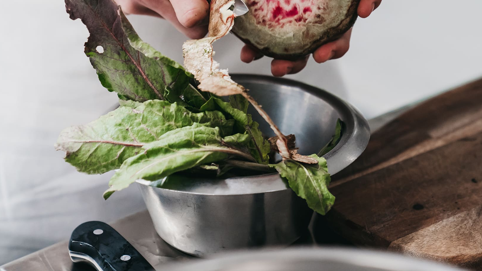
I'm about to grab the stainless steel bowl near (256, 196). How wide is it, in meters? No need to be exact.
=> 0.16 m
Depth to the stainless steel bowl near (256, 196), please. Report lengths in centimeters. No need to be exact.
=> 68 cm
